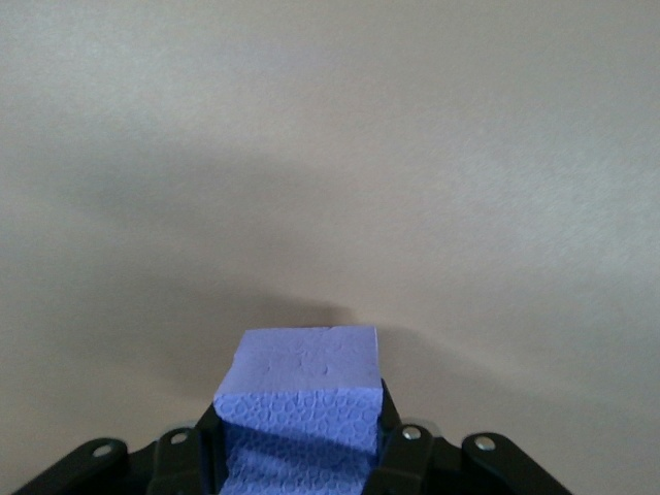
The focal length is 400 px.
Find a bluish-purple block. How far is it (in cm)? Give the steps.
Pixel: (299, 399)
Edge pixels: (217, 410), (380, 410)
Span in the image = 380 - 217 = 163 px
Physical span ≈ 5.3 cm
Distance from the camera = focal length × physical span / span in the image = 400 × 5.3 / 163 = 13.0 cm
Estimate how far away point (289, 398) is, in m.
0.130
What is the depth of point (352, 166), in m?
0.201
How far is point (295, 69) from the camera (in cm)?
19.7
